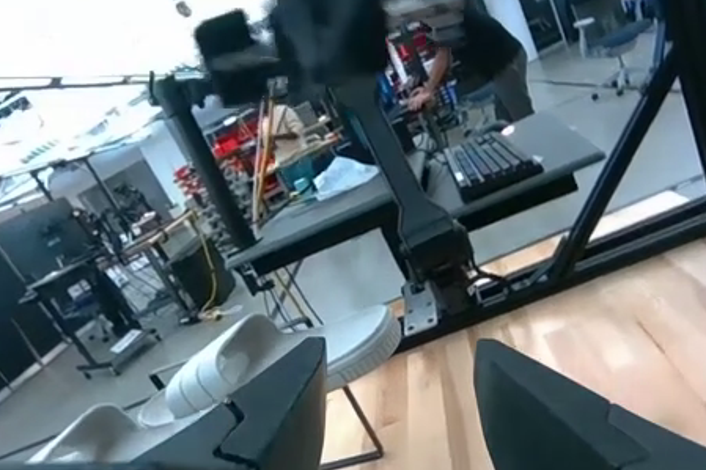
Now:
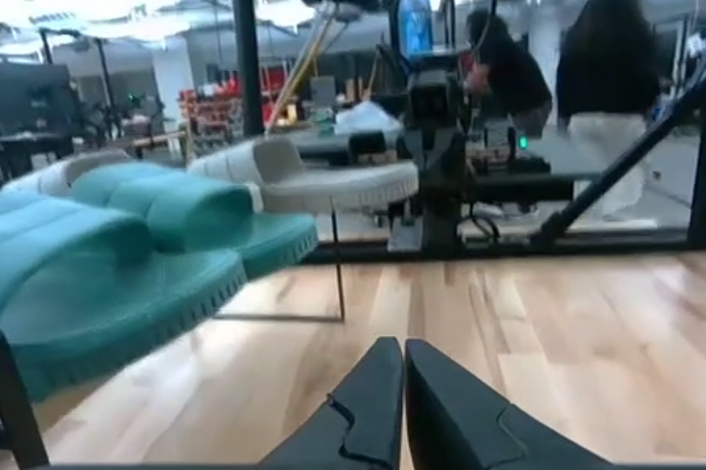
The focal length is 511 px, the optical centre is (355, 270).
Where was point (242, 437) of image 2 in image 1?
out of view
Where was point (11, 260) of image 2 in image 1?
out of view
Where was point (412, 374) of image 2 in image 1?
on the gripper
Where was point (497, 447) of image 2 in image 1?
on the gripper
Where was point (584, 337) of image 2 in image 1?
hidden
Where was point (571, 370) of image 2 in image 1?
out of view
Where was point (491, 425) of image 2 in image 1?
on the gripper
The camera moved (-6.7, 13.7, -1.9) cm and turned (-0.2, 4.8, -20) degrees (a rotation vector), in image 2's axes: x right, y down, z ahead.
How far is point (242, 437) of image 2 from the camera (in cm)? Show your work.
In image 1: out of view, so can't triangulate
Depth by eye ≈ 34.4 cm
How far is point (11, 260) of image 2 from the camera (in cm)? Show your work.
In image 1: out of view, so can't triangulate
Depth by eye ≈ 20.6 cm
